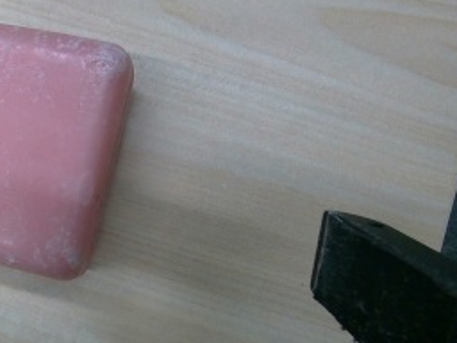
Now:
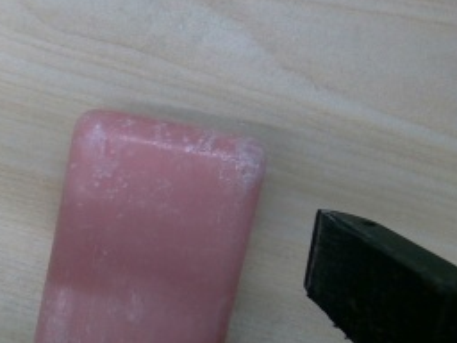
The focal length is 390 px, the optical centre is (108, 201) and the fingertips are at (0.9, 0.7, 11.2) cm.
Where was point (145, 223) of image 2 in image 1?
[22, 107]
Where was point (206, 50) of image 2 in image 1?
out of view
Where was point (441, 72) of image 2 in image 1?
[292, 15]
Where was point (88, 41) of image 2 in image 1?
out of view
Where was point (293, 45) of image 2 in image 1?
out of view
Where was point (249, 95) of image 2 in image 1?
[137, 33]
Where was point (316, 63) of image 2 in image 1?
[194, 8]
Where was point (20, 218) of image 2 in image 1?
out of view
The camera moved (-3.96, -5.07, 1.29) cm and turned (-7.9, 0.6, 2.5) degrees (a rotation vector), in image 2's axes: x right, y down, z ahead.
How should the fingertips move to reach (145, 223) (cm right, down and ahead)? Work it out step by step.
Same point in image 1: (22, 107)
Lens distortion: small
With the camera's turn undone = (22, 107) rotated by (7.9, -0.6, -2.5) degrees = (8, 52)
Disparity in y = 52 - 223 = -171 px
Pixels from centre = 52 - 201 = -149 px
Depth = (focal length * move down - pixels from centre * move ahead) / disparity = (390 * (-5.07) - (-149) * 1.29) / (-171) = (-1977.3 - (-192.21)) / (-171) = -1785.09 / (-171) = 10.4 cm
Right of the camera = (x - centre x) * depth / focal length = (145 - 108) * 10.4 / 390 = 1.0 cm
Down from the camera = (y - centre y) * depth / focal length = (223 - 201) * 10.4 / 390 = 0.6 cm
From the fingertips = (right, down, depth) - fingertips = (1.0, 0.6, 10.4) - (0.9, 0.7, 11.2) = (0.1, -0.1, -0.8) cm
Would closing now pinch that exact spot? yes
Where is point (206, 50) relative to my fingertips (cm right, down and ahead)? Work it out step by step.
Same point in image 1: out of view, so can't triangulate
Estimated depth: about 12.7 cm
Right of the camera = (x - centre x) * depth / focal length = (206 - 108) * 12.7 / 390 = 3.2 cm
Down from the camera = (y - centre y) * depth / focal length = (50 - 201) * 12.7 / 390 = -4.9 cm
From the fingertips = (right, down, depth) - fingertips = (3.2, -4.9, 12.7) - (0.9, 0.7, 11.2) = (2.3, -5.6, 1.5) cm
Would closing now pinch that exact spot? no
